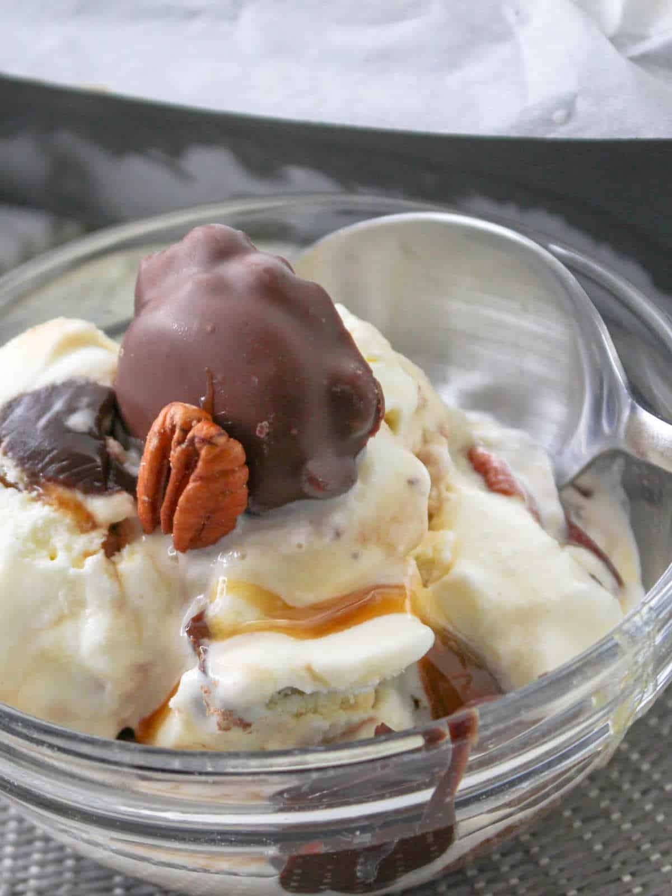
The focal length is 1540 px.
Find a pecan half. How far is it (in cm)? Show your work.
Location: (190, 479)
Opposite edges: (179, 401), (197, 546)
Apparent size = √((197 − 179)² + (546 − 401)²) = 146 px
Actual size ≈ 2.5 cm
Distance from the camera = focal length × actual size / apparent size = 1540 × 2.5 / 146 = 26.4 cm
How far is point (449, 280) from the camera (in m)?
0.369
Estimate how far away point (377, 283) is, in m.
0.371
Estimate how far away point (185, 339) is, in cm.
26.6
